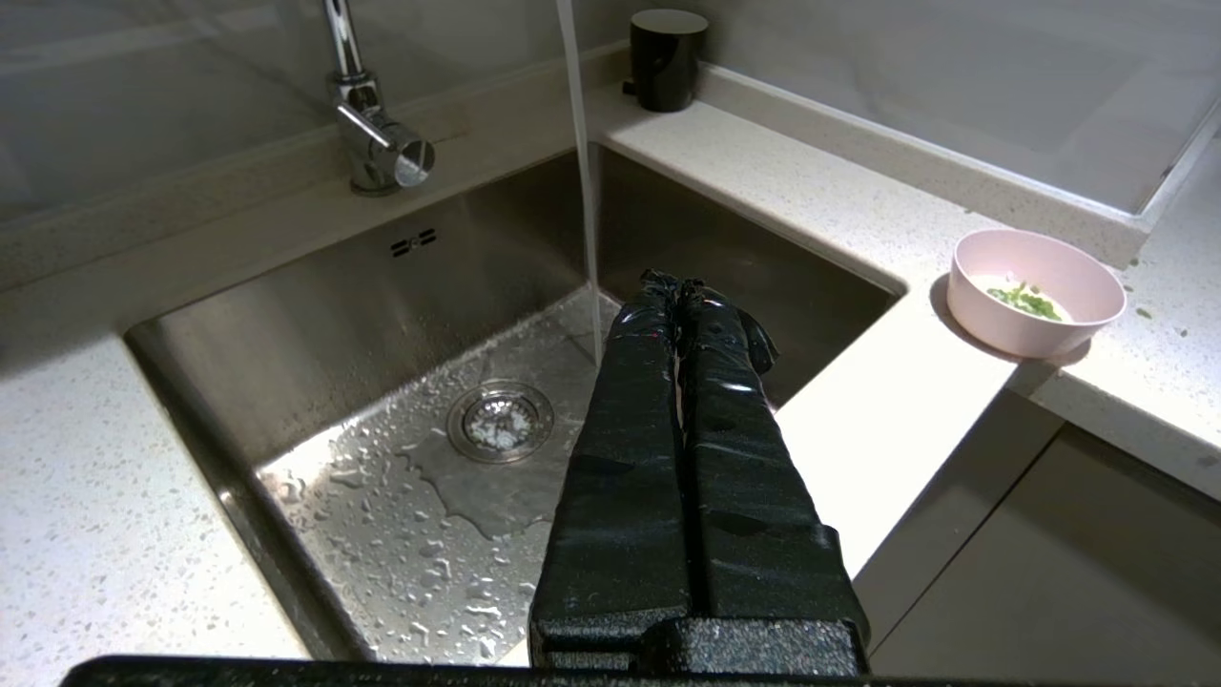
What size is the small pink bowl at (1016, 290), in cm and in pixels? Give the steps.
Actual size ≈ 12.5 cm
Edge pixels: (951, 269), (1109, 321)
Apparent size = √((1109 − 951)² + (321 − 269)²) = 166 px
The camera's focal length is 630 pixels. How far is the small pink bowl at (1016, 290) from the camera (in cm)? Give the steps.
Depth = focal length × actual size / apparent size = 630 × 12.5 / 166 = 47.4 cm
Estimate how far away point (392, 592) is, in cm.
53.8
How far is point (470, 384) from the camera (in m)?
0.719
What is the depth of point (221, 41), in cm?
51.5
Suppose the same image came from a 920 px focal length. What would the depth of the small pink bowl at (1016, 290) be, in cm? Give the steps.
Depth = focal length × actual size / apparent size = 920 × 12.5 / 166 = 69.3 cm
